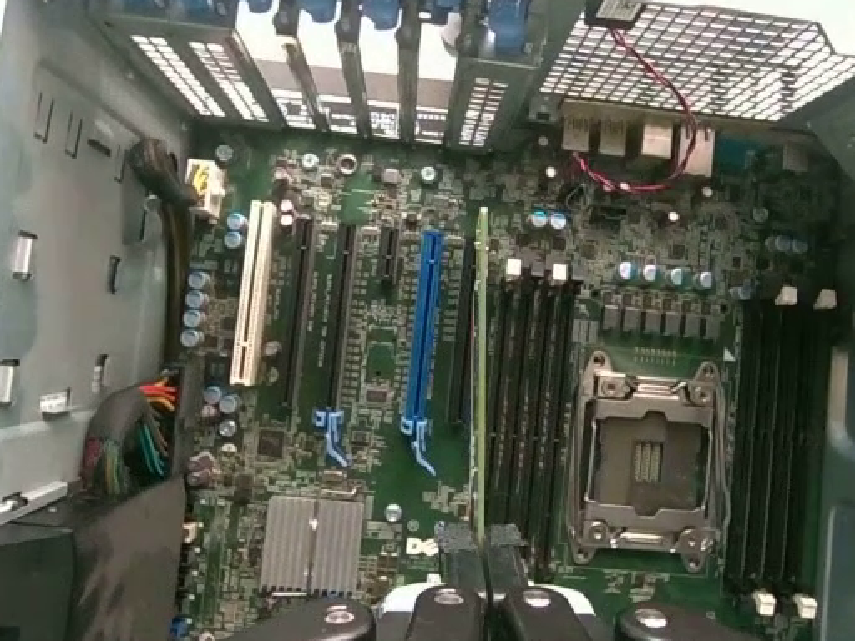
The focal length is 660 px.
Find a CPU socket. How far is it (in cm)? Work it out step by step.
Location: (642, 479)
Edges: (639, 549), (652, 377)
Size in the image = sqrt((652 - 639)^2 + (549 - 377)^2) = 172 px
True size: about 8.3 cm
Depth = focal length * true size / size in the image = 660 * 8.3 / 172 = 31.8 cm
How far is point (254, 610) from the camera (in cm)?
30.9
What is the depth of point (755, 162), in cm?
33.5
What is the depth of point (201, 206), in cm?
29.7
